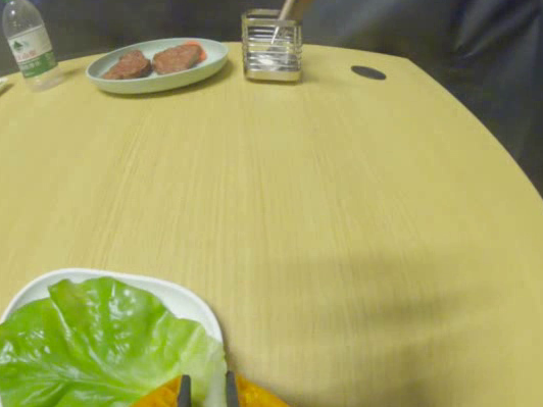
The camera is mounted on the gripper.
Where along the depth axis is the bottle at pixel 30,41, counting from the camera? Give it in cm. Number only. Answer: 36.6
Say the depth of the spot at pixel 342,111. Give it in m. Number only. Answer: 0.384
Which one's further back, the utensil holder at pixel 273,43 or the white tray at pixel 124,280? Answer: utensil holder
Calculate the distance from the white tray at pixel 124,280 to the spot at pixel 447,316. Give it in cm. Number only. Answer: 21.0
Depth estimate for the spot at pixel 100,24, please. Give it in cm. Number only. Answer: 60.6
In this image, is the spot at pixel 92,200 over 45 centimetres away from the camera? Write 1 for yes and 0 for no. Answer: 0
